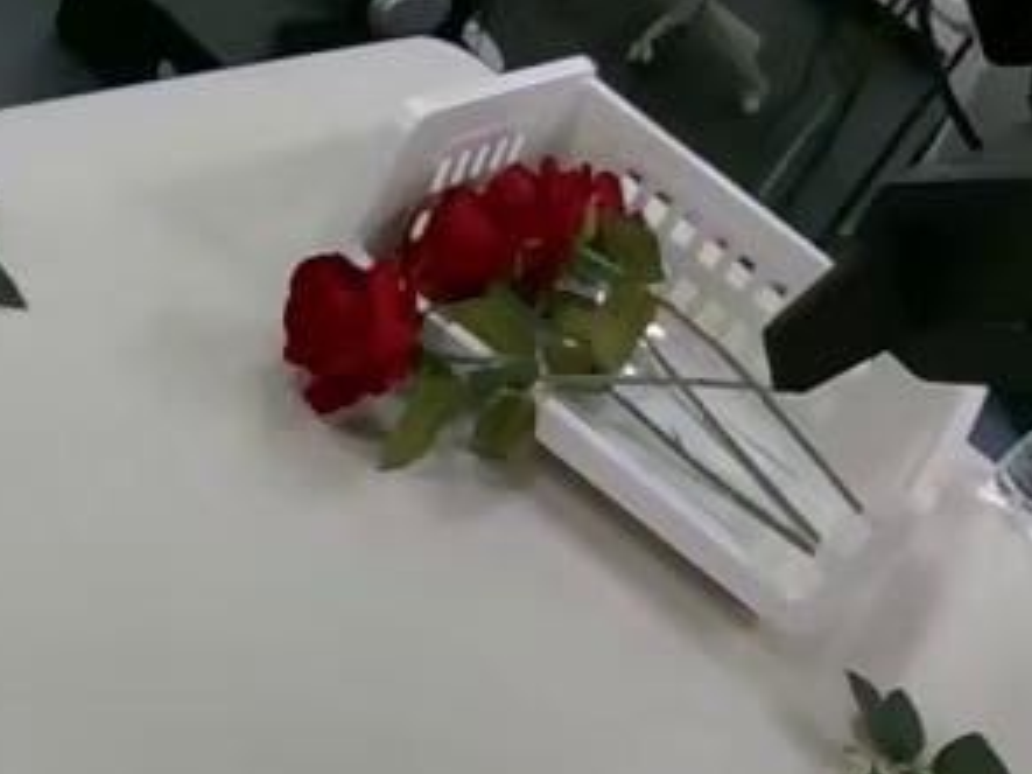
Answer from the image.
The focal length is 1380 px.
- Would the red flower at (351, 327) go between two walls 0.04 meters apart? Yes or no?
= No.
